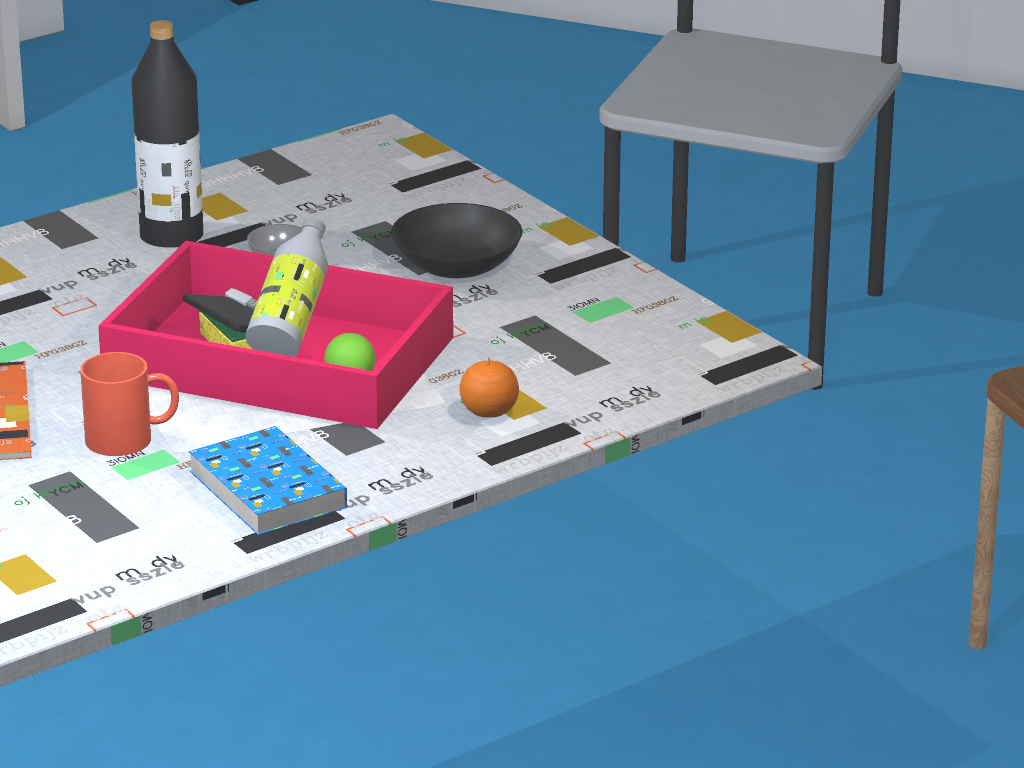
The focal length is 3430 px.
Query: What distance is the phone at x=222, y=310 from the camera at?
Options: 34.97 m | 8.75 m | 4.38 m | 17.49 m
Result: 4.38 m
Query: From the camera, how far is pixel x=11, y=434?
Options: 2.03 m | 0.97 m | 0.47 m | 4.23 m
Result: 4.23 m
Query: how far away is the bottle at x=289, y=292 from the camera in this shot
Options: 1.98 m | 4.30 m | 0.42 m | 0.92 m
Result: 4.30 m
